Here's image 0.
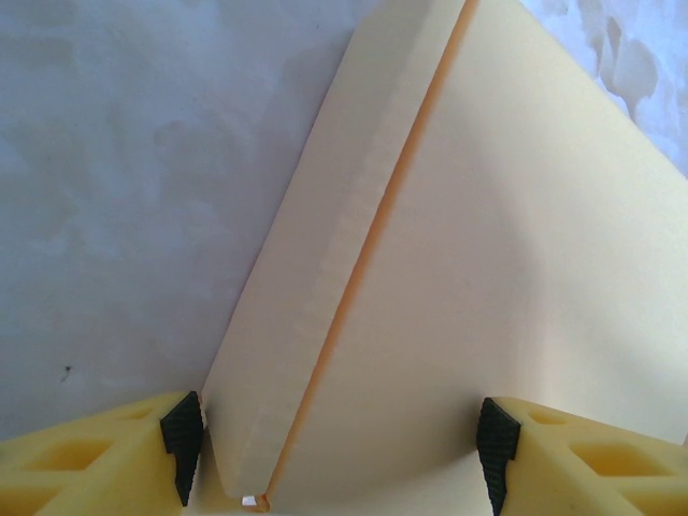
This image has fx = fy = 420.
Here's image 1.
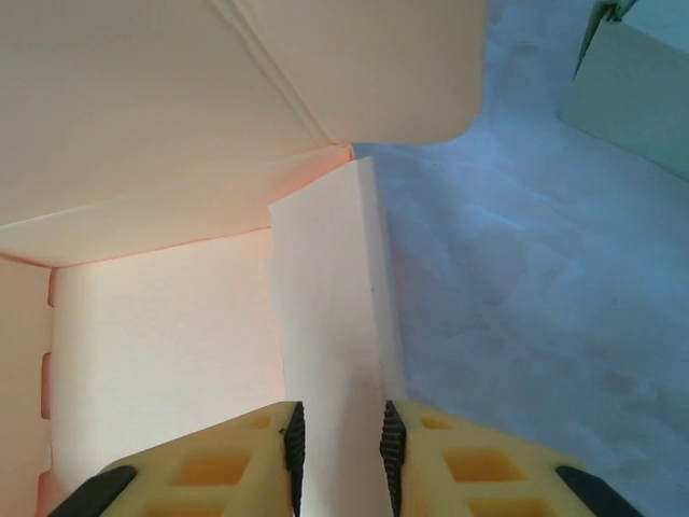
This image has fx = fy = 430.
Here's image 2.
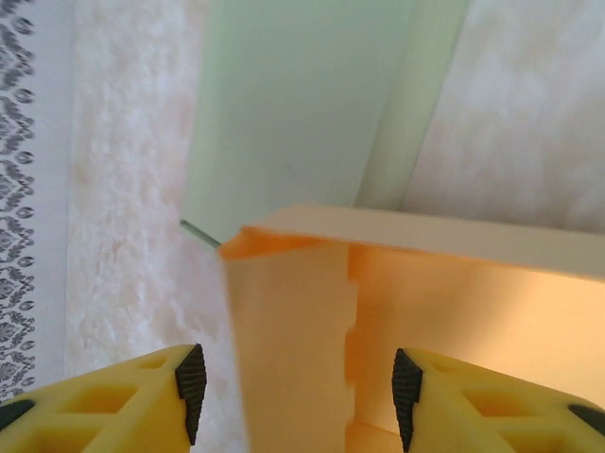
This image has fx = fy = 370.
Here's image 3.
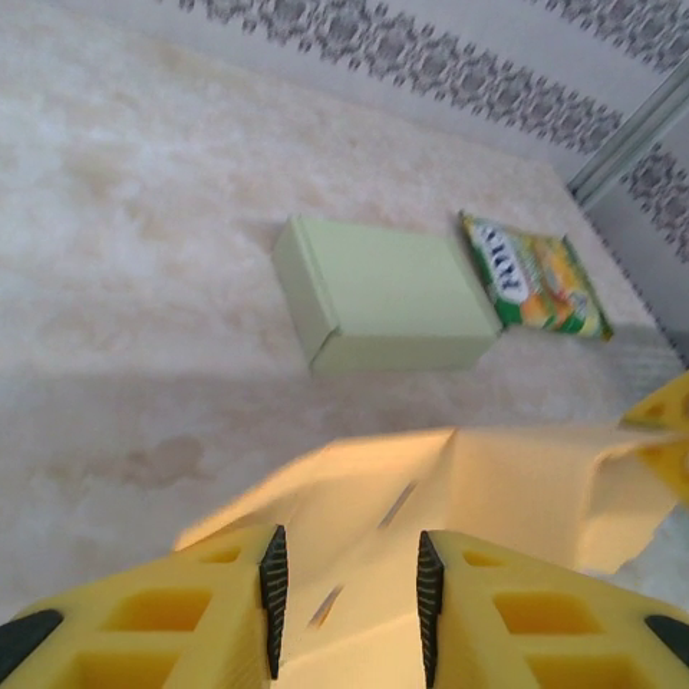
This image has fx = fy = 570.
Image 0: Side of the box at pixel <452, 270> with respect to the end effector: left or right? The box at pixel <452, 270>? right.
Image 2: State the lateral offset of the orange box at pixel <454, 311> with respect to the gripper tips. 6.3 centimeters right, roughly.
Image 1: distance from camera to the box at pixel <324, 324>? Maybe 11.2 centimeters.
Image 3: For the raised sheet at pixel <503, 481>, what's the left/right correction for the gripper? Roughly 3.8 centimeters right for the raised sheet at pixel <503, 481>.
